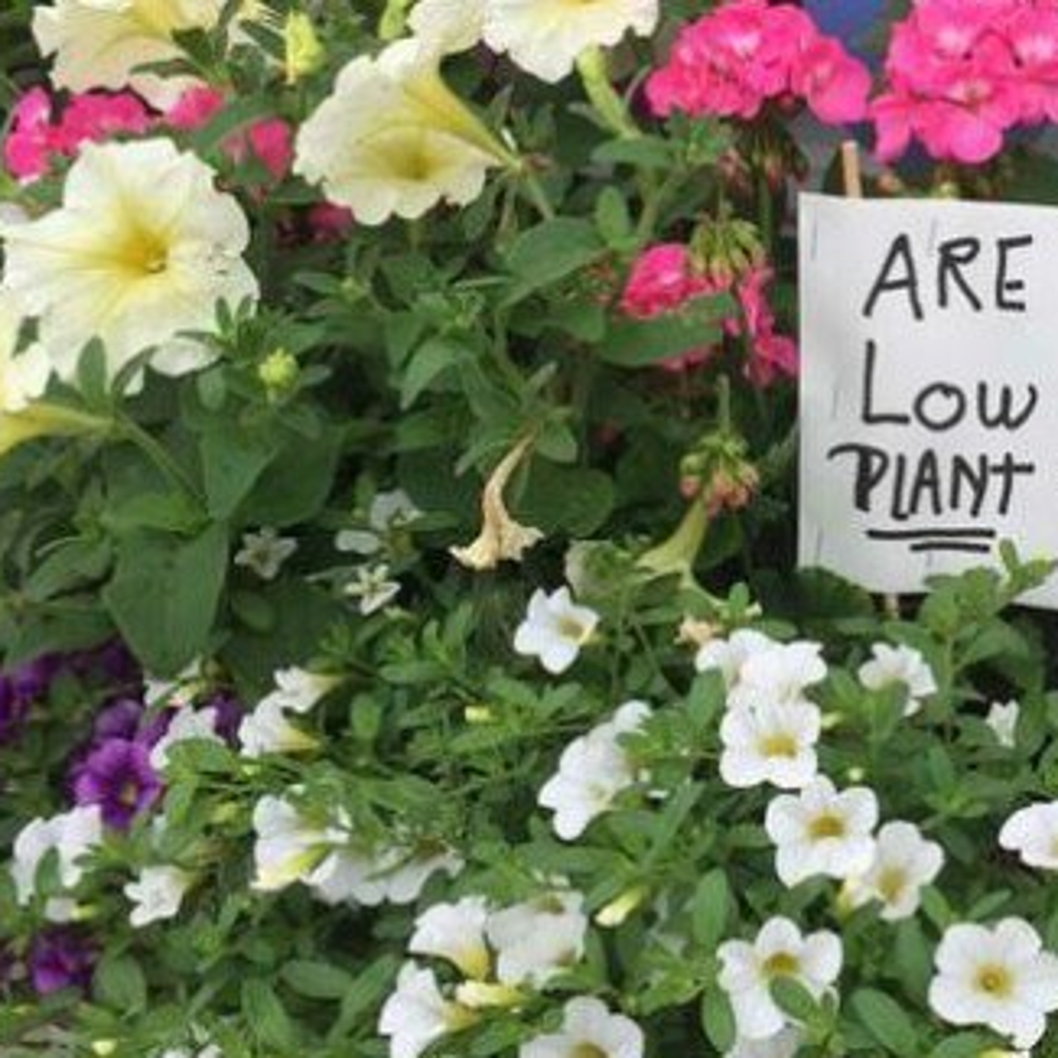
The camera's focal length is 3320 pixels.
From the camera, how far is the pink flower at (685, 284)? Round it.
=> ~119 cm
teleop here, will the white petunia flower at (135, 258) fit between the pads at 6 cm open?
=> no
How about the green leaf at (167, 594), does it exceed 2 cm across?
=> yes
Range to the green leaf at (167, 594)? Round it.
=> ~117 cm
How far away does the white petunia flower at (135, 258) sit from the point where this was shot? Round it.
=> ~118 cm
